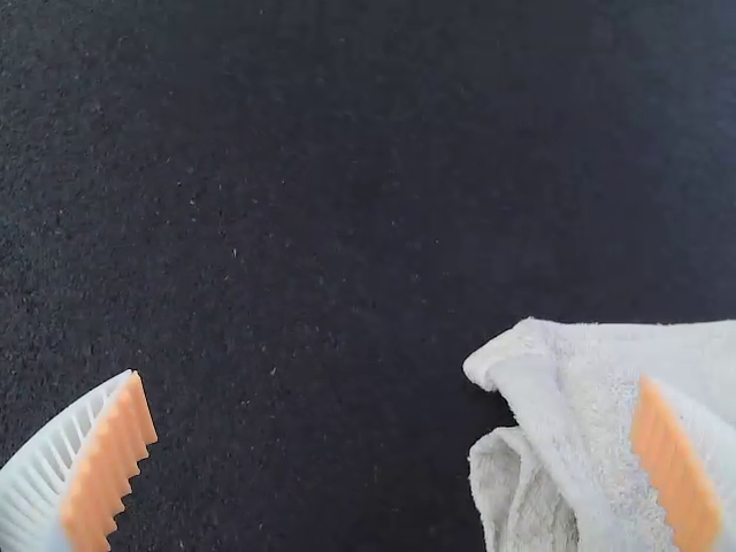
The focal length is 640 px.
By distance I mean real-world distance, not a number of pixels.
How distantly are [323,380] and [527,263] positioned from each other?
8.1 centimetres

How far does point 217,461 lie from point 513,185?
0.139 metres

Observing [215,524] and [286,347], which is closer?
[215,524]

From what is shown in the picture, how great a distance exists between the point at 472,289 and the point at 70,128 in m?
0.147

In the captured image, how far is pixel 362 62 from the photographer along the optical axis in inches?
8.89

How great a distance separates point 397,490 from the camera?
17.4 cm

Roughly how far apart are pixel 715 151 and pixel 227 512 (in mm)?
271

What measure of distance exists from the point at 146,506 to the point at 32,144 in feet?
0.409

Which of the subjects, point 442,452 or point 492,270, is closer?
point 442,452

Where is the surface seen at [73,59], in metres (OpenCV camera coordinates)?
(-0.121, -0.085, 0.192)

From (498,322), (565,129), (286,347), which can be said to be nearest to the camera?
(286,347)

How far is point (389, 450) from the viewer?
178 mm

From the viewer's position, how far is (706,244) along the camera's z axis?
0.811 feet

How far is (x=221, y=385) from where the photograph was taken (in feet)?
0.559

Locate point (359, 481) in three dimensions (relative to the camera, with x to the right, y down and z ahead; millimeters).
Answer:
(-10, 55, 172)

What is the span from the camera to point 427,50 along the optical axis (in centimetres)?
23.8

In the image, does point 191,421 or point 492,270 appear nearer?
point 191,421

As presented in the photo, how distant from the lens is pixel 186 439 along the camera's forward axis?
0.162 m

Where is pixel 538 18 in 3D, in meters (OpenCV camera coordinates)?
(0.067, -0.126, 0.268)

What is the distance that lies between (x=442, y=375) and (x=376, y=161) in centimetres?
7.5

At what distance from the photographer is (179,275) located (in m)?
0.178

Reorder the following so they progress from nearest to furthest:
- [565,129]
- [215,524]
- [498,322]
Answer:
[215,524] < [498,322] < [565,129]

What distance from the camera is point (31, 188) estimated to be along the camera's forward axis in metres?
0.172
